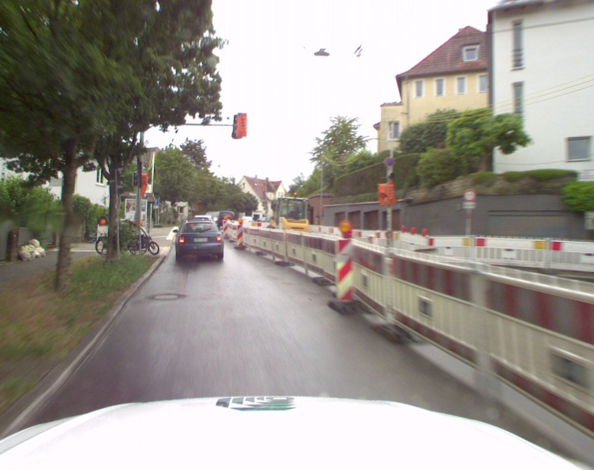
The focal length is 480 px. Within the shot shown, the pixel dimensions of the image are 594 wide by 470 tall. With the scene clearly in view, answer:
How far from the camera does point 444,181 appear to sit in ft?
70.1

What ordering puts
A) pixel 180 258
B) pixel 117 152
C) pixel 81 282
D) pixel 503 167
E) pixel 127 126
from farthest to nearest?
pixel 503 167, pixel 180 258, pixel 117 152, pixel 127 126, pixel 81 282

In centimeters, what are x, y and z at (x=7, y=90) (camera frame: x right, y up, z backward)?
(-470, 230, -718)

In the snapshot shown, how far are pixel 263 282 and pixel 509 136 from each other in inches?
526

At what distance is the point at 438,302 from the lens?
204 inches

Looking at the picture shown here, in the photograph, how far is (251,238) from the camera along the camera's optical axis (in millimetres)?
21033

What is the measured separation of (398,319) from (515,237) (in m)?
12.0

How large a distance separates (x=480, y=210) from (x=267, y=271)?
9.58 metres

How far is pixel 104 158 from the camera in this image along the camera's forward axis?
46.2 ft

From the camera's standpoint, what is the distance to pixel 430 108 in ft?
127

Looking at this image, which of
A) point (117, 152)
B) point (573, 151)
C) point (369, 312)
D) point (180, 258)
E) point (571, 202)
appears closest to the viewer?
point (369, 312)

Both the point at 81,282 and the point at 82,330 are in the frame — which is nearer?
the point at 82,330

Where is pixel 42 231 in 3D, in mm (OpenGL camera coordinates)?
(-10050, 152, -17781)

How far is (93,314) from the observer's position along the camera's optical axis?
22.4 ft

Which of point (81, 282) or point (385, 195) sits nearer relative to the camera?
point (81, 282)

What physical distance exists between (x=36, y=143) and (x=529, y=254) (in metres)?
15.5

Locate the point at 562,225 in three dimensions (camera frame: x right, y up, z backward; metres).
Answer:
(9.32, 0.37, -18.12)

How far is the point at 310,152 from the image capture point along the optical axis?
60930 millimetres

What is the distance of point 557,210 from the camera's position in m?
18.1

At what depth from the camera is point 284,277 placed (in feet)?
39.0

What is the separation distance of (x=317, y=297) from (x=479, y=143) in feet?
41.4

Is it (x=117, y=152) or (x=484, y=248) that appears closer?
(x=117, y=152)

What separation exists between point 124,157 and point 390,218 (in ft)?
47.4
